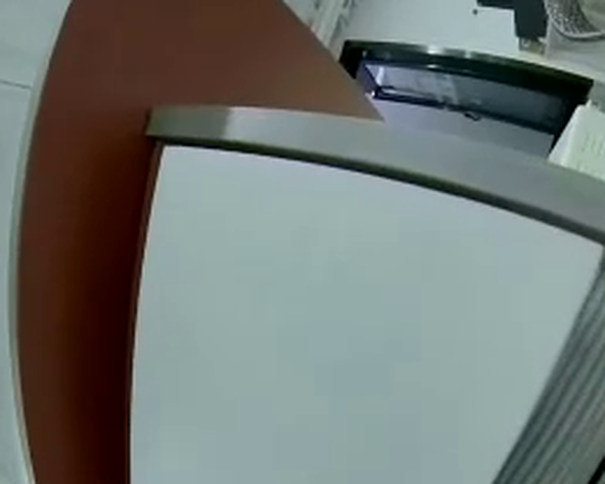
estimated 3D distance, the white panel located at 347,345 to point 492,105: 379 cm
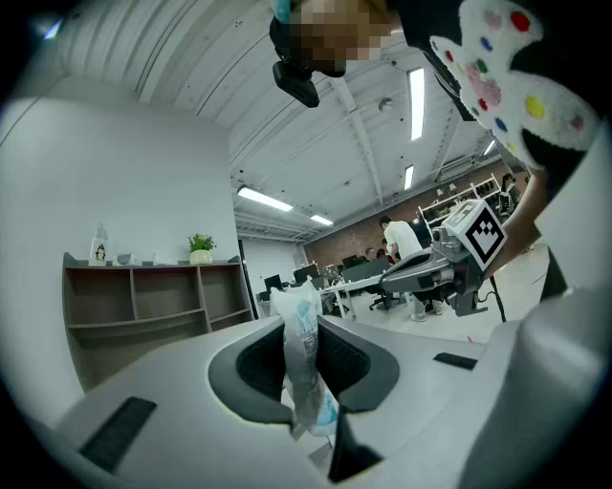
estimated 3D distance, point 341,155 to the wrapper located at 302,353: 273 cm
